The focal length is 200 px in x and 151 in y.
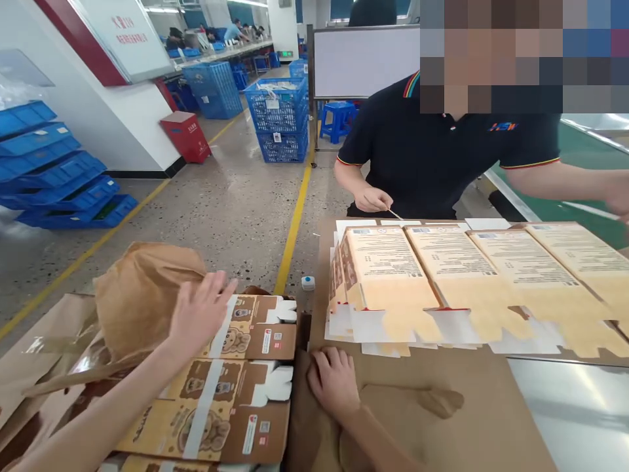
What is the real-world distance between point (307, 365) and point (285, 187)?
5.842 feet

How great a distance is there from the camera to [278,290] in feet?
4.02

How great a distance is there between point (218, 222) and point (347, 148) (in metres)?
1.29

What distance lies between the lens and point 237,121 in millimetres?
2912

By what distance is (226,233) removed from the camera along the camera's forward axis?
4.985ft

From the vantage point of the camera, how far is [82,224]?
1.61m

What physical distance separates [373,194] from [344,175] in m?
0.20

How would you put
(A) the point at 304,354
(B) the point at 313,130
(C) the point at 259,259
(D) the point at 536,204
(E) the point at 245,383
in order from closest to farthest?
(E) the point at 245,383
(A) the point at 304,354
(D) the point at 536,204
(C) the point at 259,259
(B) the point at 313,130

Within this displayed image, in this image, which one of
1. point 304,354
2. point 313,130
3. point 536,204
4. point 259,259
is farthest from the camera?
point 313,130

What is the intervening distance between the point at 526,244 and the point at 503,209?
656 millimetres

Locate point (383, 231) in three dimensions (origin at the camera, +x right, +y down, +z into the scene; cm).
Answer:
(8.8, -0.8, 26.6)

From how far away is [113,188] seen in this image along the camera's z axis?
5.668 ft

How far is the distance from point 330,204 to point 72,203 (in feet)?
6.31

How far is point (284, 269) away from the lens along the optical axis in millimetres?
1314

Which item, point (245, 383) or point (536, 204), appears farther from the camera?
point (536, 204)

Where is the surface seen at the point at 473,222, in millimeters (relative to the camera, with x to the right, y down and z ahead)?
(274, -30, 361)

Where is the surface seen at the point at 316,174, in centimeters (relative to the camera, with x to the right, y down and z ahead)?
(1.8, -81.0, 205.7)

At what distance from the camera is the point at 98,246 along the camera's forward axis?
1.55 m

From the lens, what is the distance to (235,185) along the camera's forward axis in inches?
75.32

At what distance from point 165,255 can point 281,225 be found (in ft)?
3.81

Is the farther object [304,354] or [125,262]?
[304,354]

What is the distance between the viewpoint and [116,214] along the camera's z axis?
1.69 m
